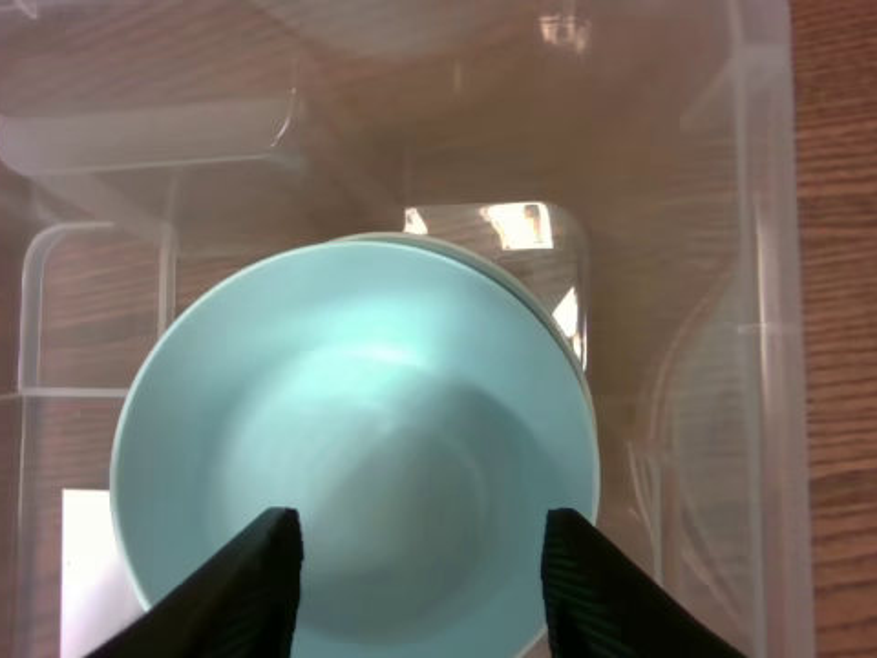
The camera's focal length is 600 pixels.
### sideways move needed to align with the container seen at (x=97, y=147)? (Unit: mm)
left by 147

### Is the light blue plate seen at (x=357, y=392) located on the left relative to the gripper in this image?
Yes

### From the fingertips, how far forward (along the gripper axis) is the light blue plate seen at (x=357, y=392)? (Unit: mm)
73

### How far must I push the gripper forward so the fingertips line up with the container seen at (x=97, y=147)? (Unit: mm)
210

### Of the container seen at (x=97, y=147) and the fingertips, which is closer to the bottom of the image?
The fingertips

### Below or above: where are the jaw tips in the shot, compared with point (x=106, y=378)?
Below

